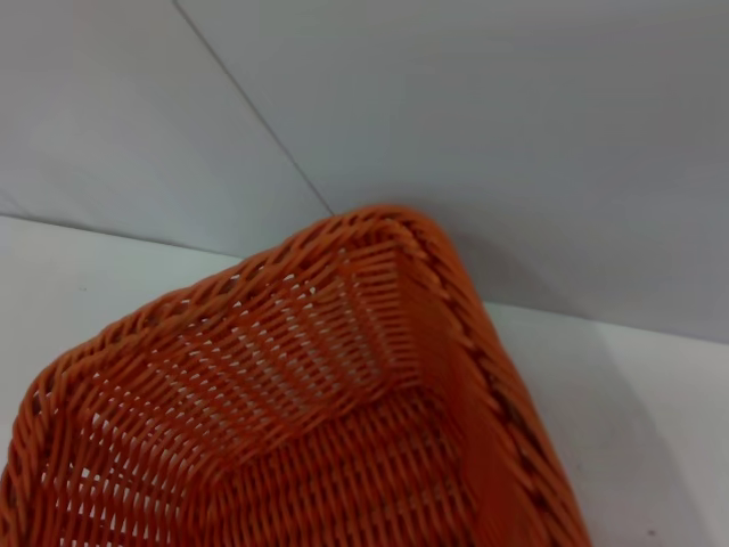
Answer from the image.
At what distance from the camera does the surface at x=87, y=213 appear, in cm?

Roughly 51.5 cm.

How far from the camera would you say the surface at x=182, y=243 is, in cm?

Roughly 47.7 cm.

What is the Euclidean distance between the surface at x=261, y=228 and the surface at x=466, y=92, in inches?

Roughly 7.8 in.

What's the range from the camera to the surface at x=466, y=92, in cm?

Roughly 21.4 cm.

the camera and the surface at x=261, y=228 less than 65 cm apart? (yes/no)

Yes.

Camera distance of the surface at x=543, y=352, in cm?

Roughly 32.4 cm.

